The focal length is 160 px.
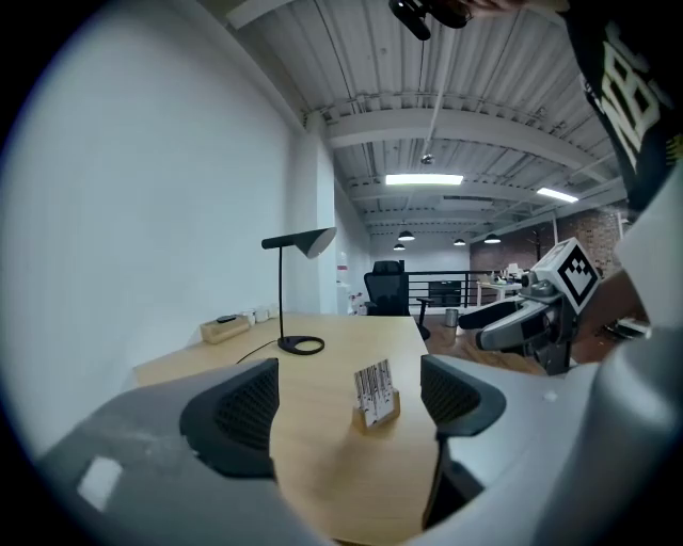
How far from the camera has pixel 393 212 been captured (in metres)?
4.381

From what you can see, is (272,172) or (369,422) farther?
(272,172)

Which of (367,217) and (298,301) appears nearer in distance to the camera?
(298,301)

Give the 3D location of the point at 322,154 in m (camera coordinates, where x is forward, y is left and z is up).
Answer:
(1.519, 0.241, 1.338)

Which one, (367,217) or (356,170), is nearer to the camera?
(356,170)

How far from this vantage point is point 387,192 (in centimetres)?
311.4

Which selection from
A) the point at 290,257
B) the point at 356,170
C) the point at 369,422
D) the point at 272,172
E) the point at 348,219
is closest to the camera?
the point at 369,422

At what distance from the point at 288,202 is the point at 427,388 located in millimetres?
1598

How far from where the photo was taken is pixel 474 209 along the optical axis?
3399 mm

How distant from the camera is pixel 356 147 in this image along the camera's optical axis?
207.2cm

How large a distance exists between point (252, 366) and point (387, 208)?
4850 mm

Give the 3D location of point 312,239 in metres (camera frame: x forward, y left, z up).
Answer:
(0.547, 0.113, 0.125)

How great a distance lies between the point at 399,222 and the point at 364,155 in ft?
8.314

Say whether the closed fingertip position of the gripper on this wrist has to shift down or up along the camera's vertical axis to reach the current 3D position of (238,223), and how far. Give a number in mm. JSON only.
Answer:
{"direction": "up", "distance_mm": 370}

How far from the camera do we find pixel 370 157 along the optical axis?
2.294 metres

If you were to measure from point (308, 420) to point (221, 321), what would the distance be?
669 mm

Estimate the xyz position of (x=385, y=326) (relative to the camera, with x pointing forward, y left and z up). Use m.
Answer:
(0.830, -0.221, -0.278)

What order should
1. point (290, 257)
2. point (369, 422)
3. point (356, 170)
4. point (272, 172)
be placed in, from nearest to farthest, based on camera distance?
point (369, 422), point (272, 172), point (290, 257), point (356, 170)

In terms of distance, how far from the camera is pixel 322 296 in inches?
58.92

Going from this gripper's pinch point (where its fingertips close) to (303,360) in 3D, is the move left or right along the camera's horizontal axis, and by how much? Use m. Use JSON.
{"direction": "left", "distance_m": 0.153}

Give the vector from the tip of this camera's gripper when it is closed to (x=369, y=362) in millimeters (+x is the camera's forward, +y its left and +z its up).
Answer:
(392, -77, -240)

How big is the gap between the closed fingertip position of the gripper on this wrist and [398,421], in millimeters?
306

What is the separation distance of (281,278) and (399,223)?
14.873 ft

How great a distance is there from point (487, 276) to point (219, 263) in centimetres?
366.9

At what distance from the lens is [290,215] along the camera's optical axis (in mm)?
1414

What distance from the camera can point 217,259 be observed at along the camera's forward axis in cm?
72.4

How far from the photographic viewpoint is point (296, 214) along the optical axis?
145.4 cm
